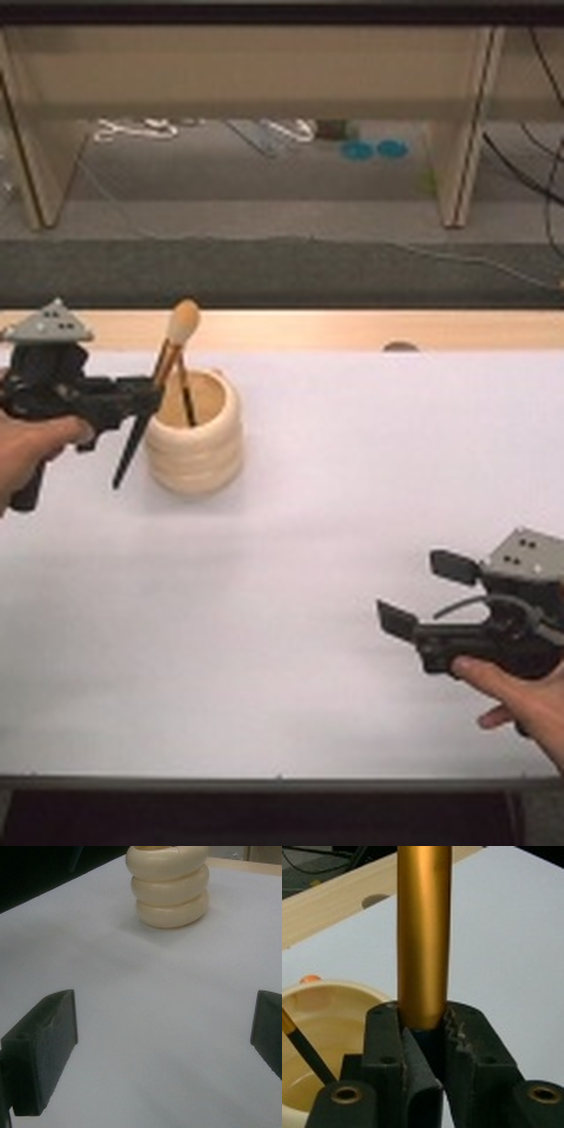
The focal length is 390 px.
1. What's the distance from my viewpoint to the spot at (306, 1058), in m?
0.194
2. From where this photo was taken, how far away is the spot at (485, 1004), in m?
0.361
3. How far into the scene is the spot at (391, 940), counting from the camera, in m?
0.405
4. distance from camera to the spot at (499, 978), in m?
0.390
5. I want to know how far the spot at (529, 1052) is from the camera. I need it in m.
0.330
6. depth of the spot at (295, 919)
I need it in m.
0.439
